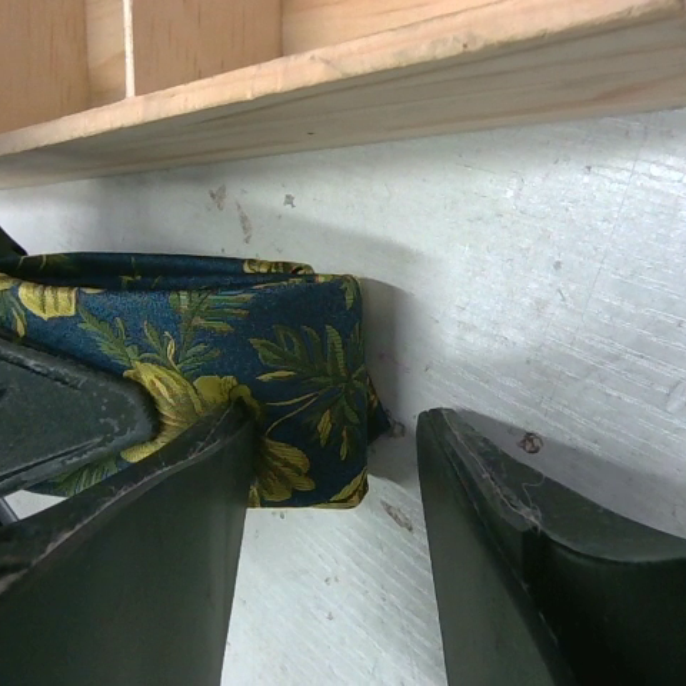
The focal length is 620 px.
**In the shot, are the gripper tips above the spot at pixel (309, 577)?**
Yes.

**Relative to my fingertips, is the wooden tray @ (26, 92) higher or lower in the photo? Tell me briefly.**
In the photo, the wooden tray @ (26, 92) appears higher than the fingertips.

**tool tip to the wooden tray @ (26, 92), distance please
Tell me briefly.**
Something like 0.171 m.

